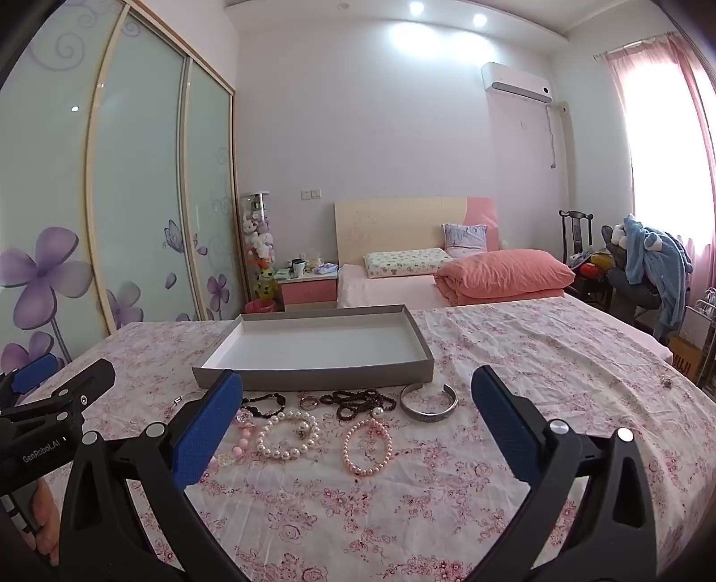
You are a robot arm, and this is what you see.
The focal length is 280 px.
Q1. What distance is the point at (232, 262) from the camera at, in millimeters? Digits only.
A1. 2143

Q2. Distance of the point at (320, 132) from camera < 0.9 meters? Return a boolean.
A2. False

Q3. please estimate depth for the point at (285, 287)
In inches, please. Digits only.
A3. 82.7

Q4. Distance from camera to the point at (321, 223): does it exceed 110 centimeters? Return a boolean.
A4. True

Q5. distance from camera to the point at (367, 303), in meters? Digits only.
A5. 1.508

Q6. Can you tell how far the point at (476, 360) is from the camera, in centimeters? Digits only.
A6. 36.5

